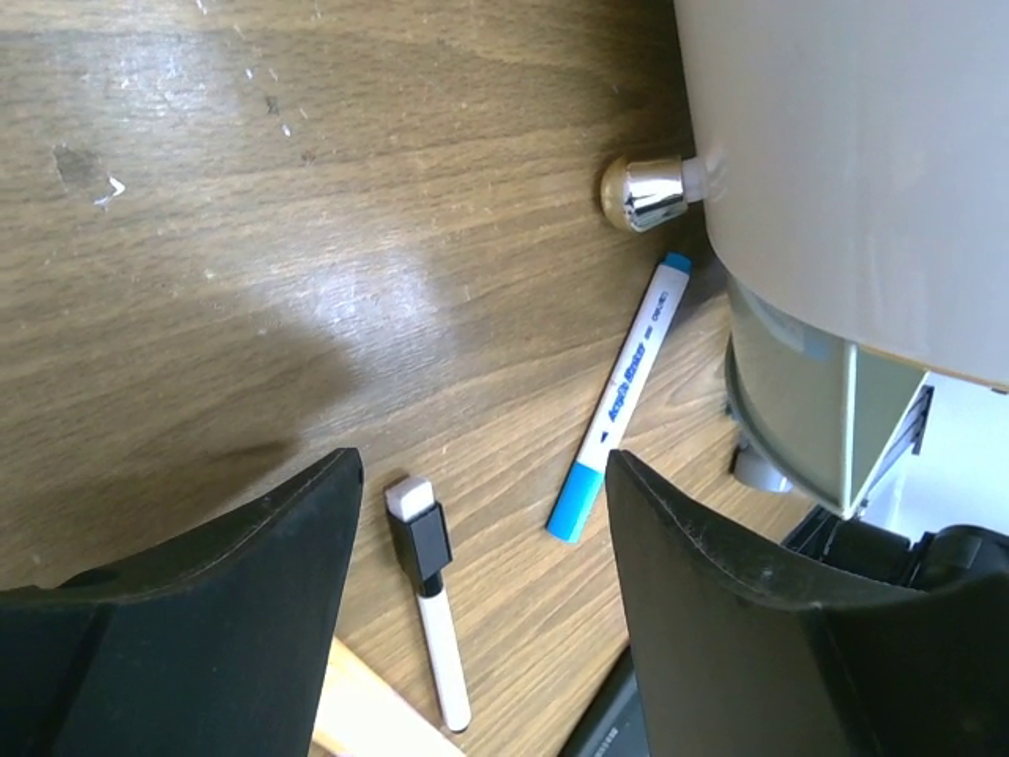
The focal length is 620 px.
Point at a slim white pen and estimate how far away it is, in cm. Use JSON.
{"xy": [656, 311], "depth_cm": 24.6}
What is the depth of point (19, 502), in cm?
11.7
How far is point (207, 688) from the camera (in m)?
0.074
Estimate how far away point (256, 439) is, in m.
0.148
